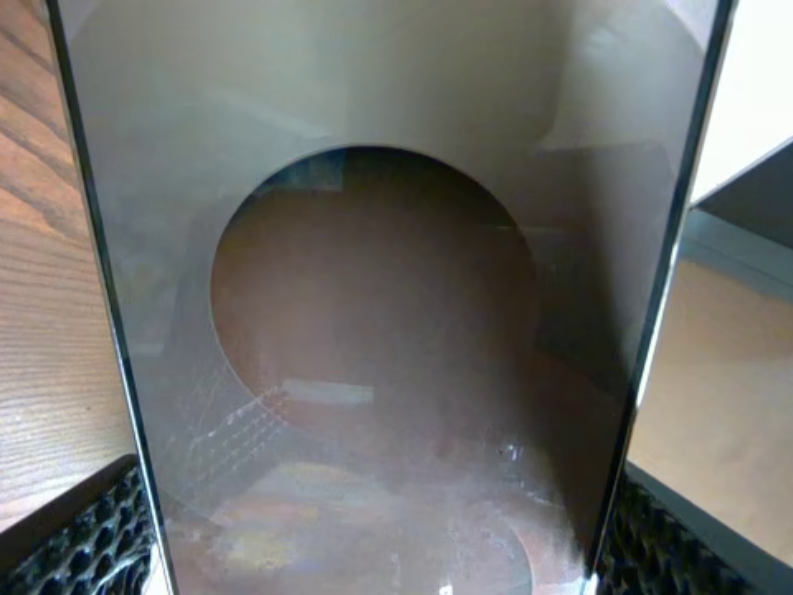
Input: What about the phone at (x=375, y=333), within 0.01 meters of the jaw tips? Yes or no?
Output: No
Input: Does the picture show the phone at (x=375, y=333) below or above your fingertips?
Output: Above
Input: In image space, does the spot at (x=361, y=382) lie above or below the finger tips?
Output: Above
